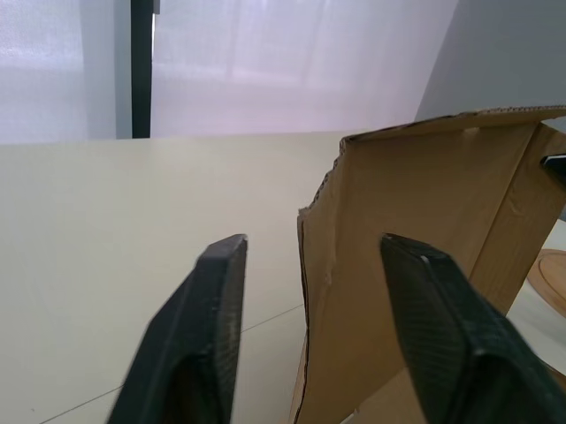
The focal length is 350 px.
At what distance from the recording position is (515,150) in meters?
0.22

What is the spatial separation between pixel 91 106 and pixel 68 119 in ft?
0.16

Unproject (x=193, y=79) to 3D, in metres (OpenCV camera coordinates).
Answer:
(-0.190, -0.284, 0.754)

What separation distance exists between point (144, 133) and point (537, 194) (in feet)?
2.29

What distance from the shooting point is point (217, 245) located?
8.7cm

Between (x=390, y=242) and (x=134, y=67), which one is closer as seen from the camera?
(x=390, y=242)

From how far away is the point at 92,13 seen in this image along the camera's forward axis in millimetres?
577

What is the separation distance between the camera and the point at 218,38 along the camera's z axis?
732 mm

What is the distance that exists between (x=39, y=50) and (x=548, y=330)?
2.648ft

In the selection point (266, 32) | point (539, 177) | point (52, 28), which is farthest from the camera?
point (266, 32)

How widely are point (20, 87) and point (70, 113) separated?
8.1 centimetres

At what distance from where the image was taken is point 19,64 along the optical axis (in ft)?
1.87

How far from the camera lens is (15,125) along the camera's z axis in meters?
0.61

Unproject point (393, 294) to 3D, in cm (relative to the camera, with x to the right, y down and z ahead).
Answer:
(2.9, 2.2, 9.1)

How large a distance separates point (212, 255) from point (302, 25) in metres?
0.86

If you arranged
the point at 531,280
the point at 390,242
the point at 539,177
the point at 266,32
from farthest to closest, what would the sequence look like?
the point at 266,32 > the point at 531,280 > the point at 539,177 > the point at 390,242

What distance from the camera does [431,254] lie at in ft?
0.25

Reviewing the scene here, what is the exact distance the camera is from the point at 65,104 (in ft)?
2.09

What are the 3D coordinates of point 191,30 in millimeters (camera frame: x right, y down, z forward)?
(-178, -361, 693)

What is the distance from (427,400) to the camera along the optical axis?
0.07 meters

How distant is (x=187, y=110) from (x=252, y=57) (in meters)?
0.19

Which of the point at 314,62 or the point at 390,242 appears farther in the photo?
the point at 314,62

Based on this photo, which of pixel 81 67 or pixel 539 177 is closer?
pixel 539 177
